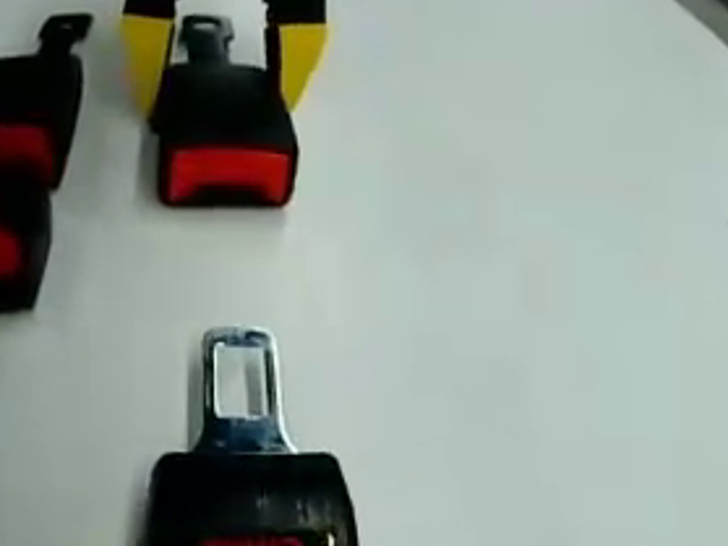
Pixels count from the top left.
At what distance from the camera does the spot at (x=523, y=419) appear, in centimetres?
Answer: Close to 19.0 centimetres.
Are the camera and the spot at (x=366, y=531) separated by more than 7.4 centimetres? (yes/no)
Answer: yes
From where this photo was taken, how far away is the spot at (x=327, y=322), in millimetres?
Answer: Looks like 190 millimetres.
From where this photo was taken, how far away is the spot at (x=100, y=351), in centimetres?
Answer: Roughly 15.7 centimetres from the viewpoint.
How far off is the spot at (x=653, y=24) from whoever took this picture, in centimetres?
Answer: 67.7 centimetres from the camera.
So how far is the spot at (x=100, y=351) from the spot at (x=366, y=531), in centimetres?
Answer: Somewhere around 9.9 centimetres.
